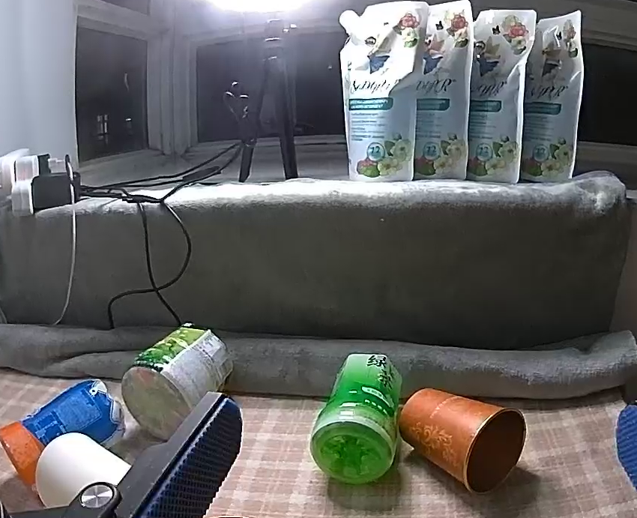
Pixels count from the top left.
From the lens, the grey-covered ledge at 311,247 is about 45.9cm away.
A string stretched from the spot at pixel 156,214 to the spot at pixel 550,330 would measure 44.0cm.
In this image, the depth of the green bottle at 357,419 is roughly 31.8cm.
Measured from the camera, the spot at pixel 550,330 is 43.8cm away.
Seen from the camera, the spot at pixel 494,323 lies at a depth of 44.6cm.
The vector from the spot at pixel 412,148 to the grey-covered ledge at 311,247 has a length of 17.5cm.
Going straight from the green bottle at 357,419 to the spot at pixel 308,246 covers 19.3cm.
